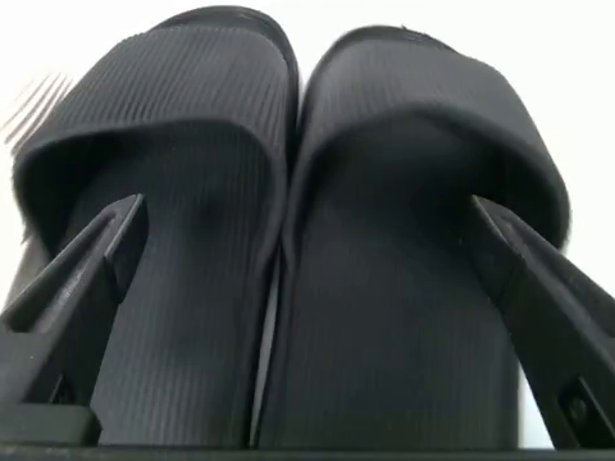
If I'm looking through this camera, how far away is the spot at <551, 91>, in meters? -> 0.275 meters
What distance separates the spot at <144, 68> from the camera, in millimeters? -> 161 millimeters
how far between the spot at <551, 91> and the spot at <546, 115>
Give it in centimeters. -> 2.1 centimeters
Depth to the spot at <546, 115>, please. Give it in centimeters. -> 26.6 centimeters
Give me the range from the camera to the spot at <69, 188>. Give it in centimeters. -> 15.7 centimeters
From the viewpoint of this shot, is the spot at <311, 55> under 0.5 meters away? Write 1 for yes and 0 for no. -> 1
